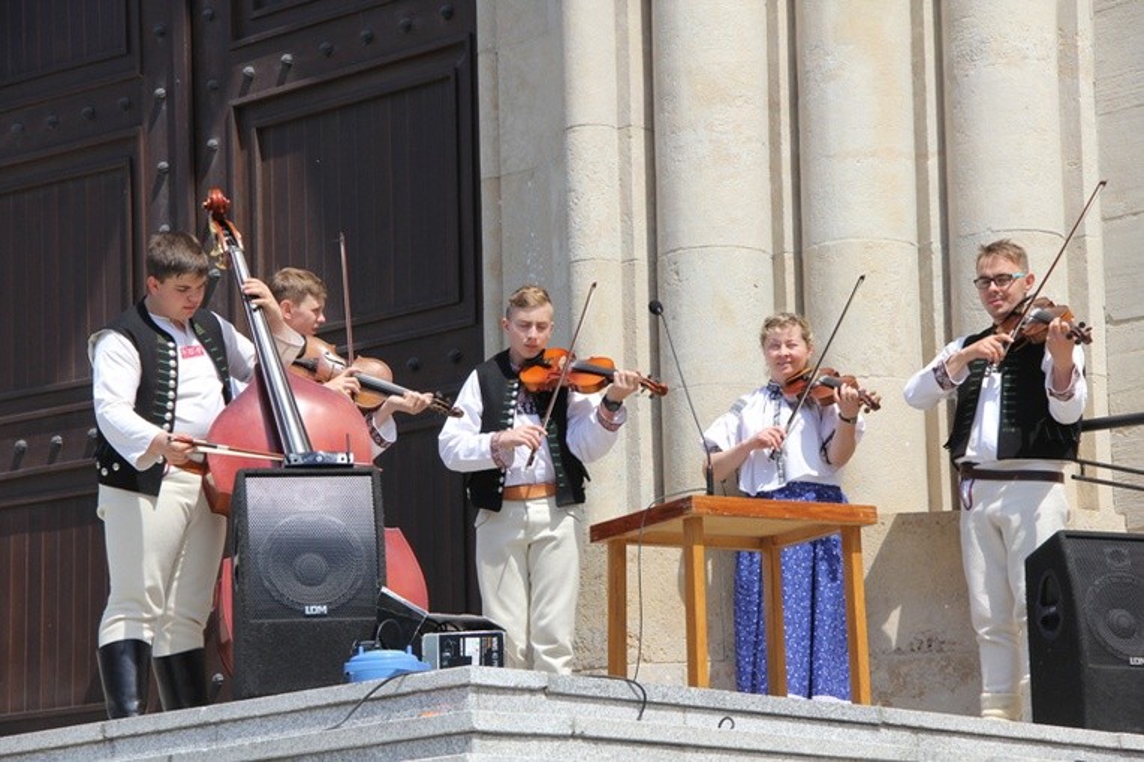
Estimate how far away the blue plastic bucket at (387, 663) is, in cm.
878.0
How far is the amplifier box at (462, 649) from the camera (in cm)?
899.5
